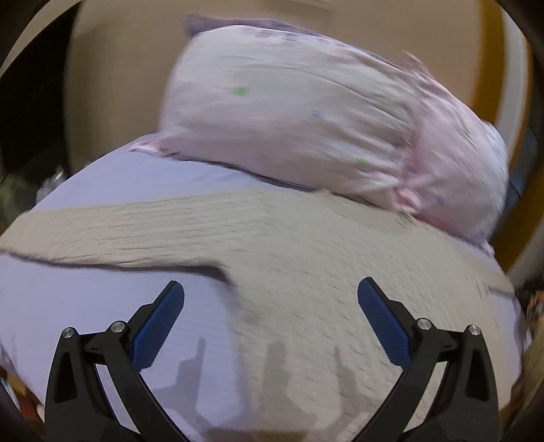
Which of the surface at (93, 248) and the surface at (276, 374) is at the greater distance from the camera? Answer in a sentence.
From the camera's viewpoint, the farther of the surface at (93, 248) and the surface at (276, 374) is the surface at (93, 248).
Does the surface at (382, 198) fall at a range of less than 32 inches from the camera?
yes
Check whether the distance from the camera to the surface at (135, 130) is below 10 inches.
no
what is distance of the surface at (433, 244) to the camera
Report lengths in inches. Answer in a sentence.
The z-distance from the camera to the surface at (433, 244) is 13.1 inches.
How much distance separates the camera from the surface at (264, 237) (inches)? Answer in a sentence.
The estimated depth of the surface at (264, 237) from the camera is 9.7 inches.
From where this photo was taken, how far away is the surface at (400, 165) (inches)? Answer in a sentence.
The surface at (400, 165) appears at a camera distance of 14.4 inches.
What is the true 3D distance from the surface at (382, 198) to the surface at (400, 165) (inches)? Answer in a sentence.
In the real scene, the surface at (382, 198) and the surface at (400, 165) are separated by 3.3 inches, point to point.
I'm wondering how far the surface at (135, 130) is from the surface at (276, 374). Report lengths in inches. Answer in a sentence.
The actual distance between the surface at (276, 374) and the surface at (135, 130) is close to 28.6 inches.
